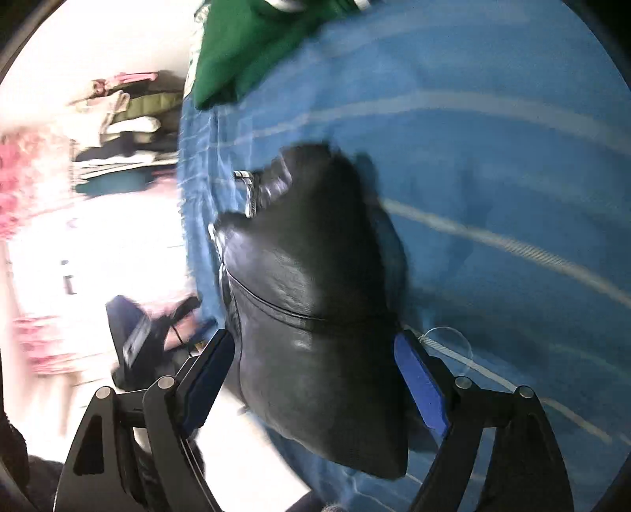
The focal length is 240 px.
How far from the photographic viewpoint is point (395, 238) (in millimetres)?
139

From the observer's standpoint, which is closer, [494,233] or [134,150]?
[494,233]

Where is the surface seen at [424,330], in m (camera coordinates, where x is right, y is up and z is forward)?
(0.065, -0.039, 0.134)

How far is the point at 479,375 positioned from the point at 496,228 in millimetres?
79

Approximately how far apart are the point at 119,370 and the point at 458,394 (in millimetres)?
417

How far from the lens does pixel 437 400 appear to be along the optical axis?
0.06 metres

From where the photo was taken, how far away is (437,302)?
0.12 m

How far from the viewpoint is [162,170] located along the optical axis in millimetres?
1427

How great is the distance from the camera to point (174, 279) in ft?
6.42

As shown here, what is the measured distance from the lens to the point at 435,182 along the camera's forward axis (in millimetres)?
108

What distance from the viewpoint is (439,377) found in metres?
0.07

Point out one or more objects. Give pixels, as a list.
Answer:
- folded black garment (316,307)

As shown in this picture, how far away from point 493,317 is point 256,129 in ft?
0.99

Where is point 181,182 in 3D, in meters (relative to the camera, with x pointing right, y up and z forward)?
(-0.501, 0.306, 0.764)

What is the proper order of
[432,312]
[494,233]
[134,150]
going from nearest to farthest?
[494,233] → [432,312] → [134,150]

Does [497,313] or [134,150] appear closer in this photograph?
[497,313]

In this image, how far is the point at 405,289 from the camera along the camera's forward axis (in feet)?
0.46

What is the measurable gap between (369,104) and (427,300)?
4.95 inches
